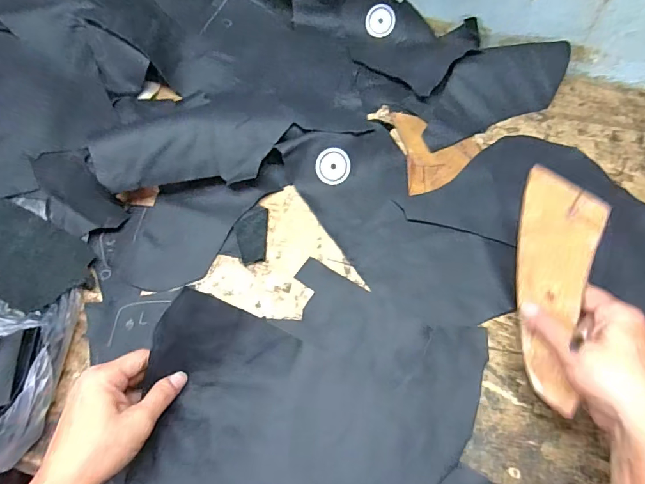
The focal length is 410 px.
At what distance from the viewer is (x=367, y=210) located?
45.1 cm

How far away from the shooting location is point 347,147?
0.464m

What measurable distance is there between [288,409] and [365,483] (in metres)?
0.084

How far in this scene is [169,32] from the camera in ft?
1.680

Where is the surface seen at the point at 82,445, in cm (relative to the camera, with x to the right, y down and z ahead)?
(-15.9, 13.5, 27.0)

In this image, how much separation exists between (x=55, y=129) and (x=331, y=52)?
351mm

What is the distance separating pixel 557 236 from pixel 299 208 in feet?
0.831

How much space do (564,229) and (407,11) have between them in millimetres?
400

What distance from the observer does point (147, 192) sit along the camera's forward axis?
0.467m

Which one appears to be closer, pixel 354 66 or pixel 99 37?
pixel 99 37

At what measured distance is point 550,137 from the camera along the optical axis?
50.1 cm

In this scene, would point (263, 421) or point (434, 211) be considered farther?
point (434, 211)

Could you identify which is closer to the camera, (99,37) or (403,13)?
(99,37)

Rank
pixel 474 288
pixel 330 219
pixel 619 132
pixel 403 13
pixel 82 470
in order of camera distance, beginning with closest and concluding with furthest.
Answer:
1. pixel 82 470
2. pixel 474 288
3. pixel 330 219
4. pixel 619 132
5. pixel 403 13

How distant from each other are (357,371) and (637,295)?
28.1 centimetres

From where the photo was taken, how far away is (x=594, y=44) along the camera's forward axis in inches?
20.83

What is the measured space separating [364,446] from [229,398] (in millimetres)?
120

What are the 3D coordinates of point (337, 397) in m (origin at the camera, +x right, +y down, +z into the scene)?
(0.013, 0.135, 0.353)

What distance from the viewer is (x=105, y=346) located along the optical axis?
0.377 m

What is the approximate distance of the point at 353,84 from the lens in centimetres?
53.8

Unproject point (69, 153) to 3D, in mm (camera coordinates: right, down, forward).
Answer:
(-265, -92, 430)

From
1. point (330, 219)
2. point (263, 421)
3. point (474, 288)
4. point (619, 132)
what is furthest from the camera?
point (619, 132)

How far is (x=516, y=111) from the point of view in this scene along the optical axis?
1.706 feet
